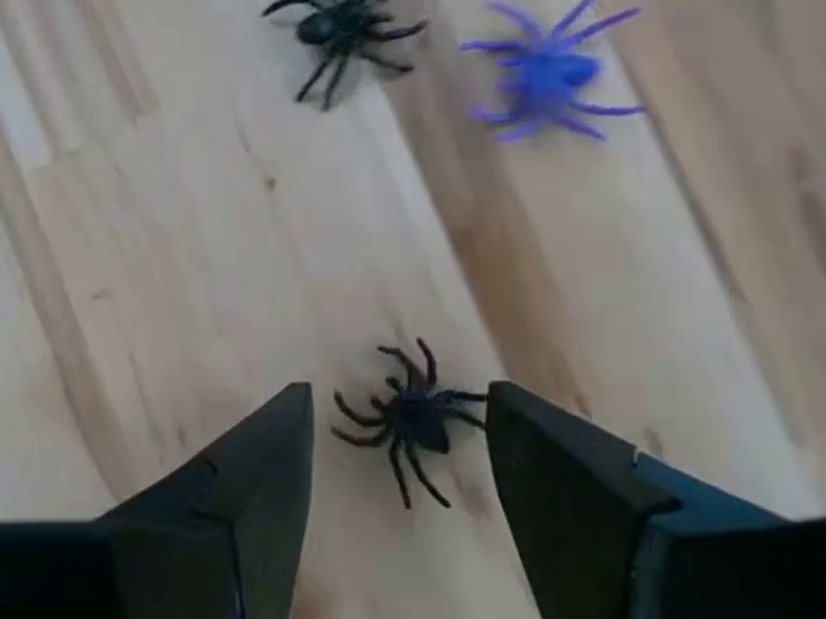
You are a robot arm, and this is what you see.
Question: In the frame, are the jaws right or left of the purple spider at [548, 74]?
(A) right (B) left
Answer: B

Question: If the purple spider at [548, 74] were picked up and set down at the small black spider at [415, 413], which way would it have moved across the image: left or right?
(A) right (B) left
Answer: B

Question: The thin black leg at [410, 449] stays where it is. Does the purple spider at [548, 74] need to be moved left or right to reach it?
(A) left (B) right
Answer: A

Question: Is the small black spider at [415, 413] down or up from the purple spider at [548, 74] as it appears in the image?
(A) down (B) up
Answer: A

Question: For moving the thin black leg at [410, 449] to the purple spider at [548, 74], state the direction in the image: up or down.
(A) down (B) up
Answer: B

